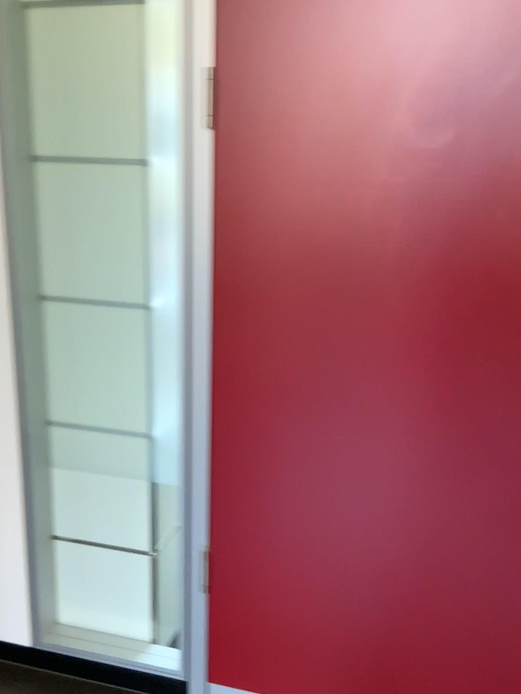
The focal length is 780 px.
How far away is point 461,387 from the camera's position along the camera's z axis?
1686 millimetres

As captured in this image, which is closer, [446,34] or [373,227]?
[446,34]

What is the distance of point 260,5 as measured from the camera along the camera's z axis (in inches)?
63.5

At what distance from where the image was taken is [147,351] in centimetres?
201

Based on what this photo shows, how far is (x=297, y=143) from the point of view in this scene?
5.45 feet

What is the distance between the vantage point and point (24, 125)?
6.34 ft

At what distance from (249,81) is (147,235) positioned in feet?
1.51

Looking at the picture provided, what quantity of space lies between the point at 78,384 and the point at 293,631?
33.3 inches

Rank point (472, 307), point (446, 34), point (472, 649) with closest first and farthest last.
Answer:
point (446, 34) < point (472, 307) < point (472, 649)

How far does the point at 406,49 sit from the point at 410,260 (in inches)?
16.4

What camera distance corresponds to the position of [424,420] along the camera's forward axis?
173cm

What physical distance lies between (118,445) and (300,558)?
0.58m

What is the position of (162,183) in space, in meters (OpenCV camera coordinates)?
(-0.23, -0.38, 1.84)

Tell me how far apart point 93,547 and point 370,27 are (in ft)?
4.96

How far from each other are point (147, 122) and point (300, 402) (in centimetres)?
75

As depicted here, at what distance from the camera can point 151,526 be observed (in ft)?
7.09

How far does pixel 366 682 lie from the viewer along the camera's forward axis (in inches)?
76.0

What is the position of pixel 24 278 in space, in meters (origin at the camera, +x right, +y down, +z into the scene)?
(-0.62, -0.18, 2.03)

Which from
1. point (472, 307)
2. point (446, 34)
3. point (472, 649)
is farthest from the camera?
point (472, 649)

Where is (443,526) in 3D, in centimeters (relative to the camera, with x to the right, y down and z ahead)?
(41, 41, 177)

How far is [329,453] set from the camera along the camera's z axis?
180cm

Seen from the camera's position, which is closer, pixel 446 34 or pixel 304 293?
pixel 446 34
